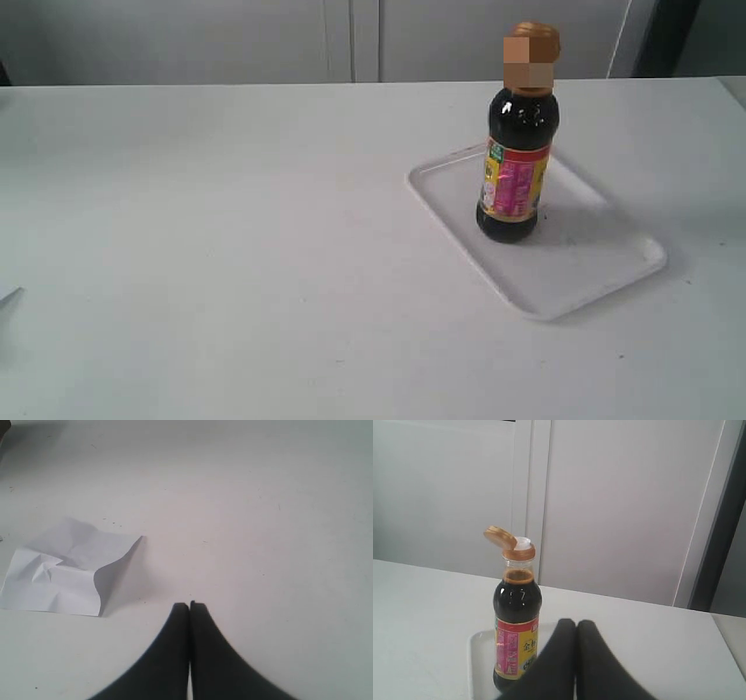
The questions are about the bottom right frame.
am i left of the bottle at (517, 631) No
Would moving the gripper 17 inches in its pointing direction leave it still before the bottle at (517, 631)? No
